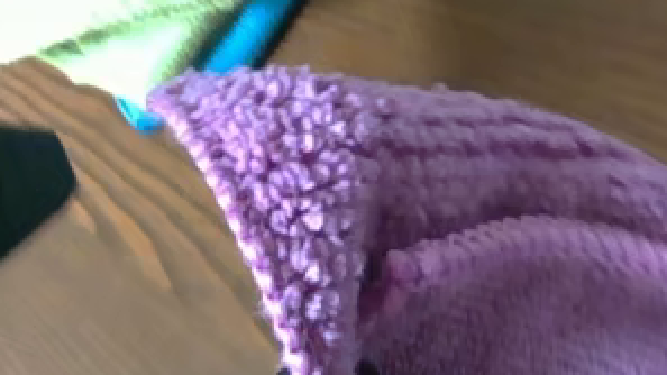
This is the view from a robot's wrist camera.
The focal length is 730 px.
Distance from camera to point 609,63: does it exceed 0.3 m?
nope

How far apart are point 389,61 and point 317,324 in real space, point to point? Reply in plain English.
The estimated distance from point 317,324 to point 389,61 is 0.185 m.

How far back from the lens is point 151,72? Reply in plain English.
The camera is separated from point 151,72 by 0.277 m.

